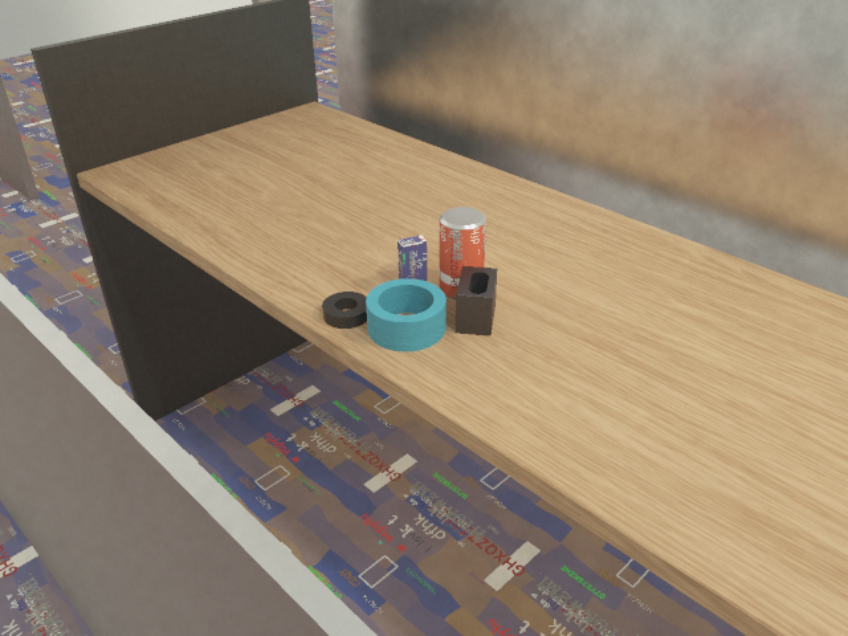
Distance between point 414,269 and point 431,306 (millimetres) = 102 millimetres
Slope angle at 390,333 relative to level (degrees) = 90°
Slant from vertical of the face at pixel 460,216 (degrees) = 90°
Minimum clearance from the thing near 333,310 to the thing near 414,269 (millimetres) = 57 millimetres
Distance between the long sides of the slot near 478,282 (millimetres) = 25 millimetres
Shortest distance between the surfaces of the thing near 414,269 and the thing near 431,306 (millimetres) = 21 millimetres
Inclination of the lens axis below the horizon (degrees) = 34°
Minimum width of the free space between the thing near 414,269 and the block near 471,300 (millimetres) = 56 millimetres
